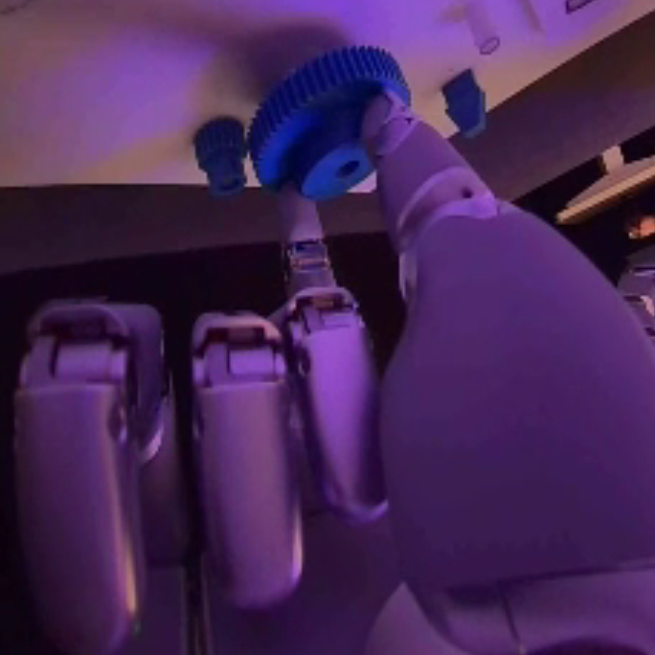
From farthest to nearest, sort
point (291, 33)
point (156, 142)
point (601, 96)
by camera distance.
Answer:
point (601, 96), point (156, 142), point (291, 33)

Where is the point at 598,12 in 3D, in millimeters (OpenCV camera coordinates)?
(124, -118, 125)

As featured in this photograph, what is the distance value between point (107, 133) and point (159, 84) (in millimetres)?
29

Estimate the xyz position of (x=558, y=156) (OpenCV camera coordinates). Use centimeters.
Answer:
(28.5, -16.9, 40.3)

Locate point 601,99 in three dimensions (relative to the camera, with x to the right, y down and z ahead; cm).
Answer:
(23.7, -15.9, 25.6)

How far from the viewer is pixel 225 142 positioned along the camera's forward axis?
147 mm

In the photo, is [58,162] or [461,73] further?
[461,73]

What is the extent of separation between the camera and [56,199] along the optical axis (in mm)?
156

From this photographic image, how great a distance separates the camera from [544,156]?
1.257 ft

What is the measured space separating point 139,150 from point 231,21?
66mm

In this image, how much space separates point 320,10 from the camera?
10.8 centimetres

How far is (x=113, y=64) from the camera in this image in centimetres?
9.8

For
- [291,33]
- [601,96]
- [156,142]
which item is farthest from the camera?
[601,96]

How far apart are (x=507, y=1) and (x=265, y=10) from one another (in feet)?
0.317

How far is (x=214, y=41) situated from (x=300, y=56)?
34 millimetres

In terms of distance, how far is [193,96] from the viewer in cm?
12.7

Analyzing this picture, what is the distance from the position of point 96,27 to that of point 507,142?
0.313m

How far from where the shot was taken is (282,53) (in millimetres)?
123

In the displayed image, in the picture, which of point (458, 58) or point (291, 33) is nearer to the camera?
point (291, 33)

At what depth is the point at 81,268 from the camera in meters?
0.236

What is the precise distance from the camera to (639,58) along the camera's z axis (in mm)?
193

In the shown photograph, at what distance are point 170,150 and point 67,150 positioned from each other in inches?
1.72

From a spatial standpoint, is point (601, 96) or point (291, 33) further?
point (601, 96)
